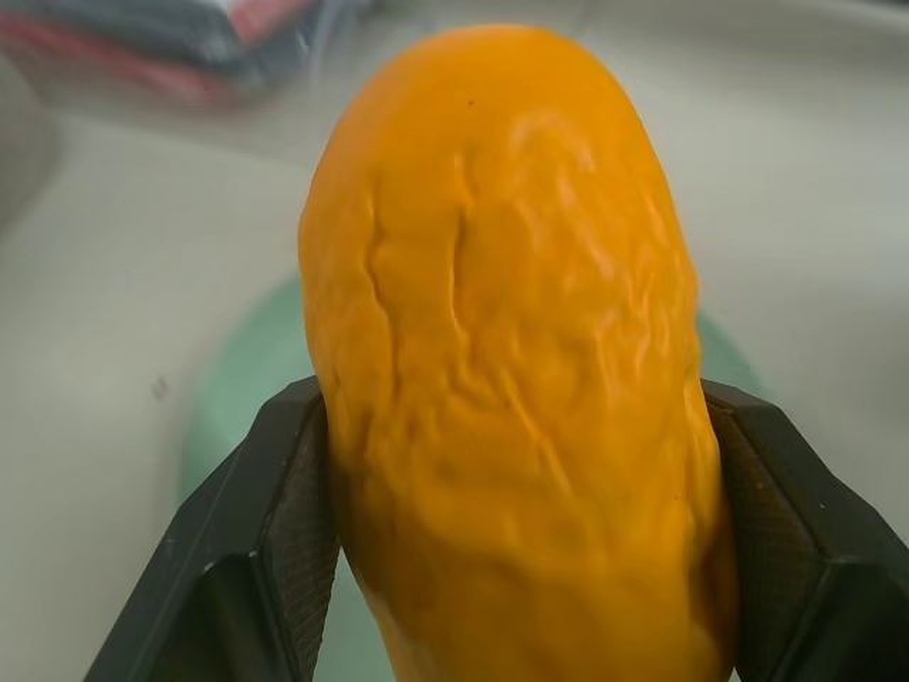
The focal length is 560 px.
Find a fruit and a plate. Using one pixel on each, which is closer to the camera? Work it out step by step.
Fruit: at (510, 368), depth ≈ 6.2 cm
Plate: at (226, 414), depth ≈ 18.1 cm
Compare the depths: 6.2 < 18.1
Closer to the camera: fruit
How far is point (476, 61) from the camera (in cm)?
7.0
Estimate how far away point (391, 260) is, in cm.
6.7
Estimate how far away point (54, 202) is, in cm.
25.1
